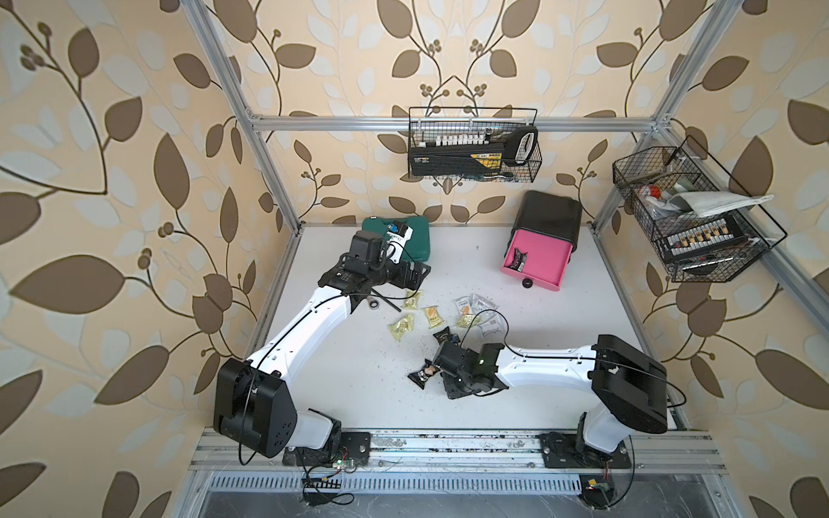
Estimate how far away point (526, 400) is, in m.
0.836
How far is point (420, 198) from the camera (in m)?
1.168
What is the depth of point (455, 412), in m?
0.815
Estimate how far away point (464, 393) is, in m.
0.751
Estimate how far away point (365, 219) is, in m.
1.200
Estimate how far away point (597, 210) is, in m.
1.195
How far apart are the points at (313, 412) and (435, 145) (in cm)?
70.2
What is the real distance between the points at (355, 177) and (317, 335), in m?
0.720
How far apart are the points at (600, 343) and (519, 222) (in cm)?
57.9
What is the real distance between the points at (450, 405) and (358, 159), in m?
0.791
